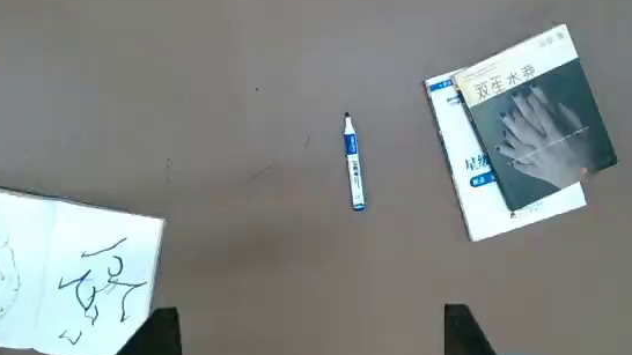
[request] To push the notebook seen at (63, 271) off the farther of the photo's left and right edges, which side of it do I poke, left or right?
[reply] Left
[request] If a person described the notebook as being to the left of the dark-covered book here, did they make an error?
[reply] No
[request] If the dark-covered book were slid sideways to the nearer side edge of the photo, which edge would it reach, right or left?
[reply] Right
